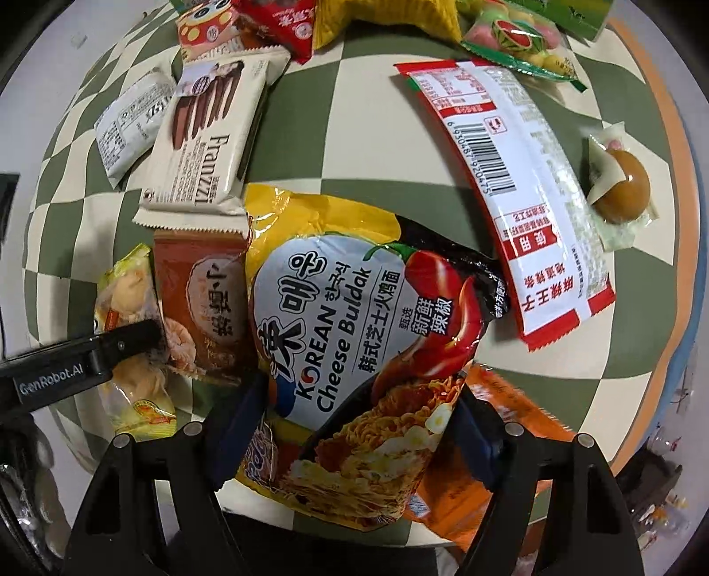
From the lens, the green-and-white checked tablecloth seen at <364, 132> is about eleven centimetres away.
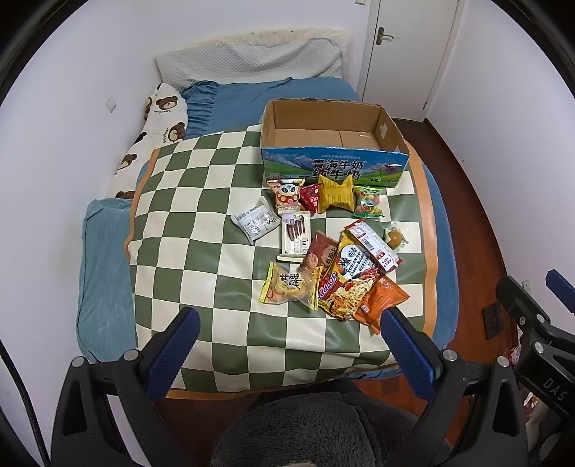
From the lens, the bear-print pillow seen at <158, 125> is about one hundred three centimetres away.
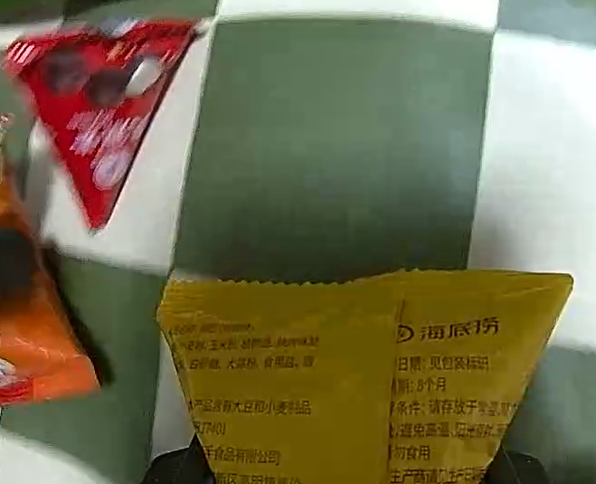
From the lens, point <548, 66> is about twelve centimetres away.
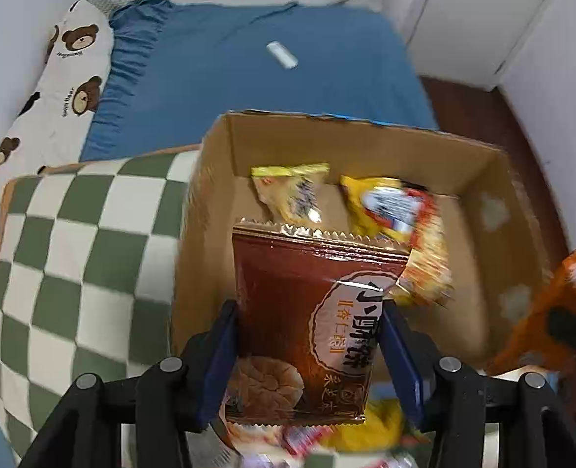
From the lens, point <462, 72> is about one hundred fifty-eight centimetres away.
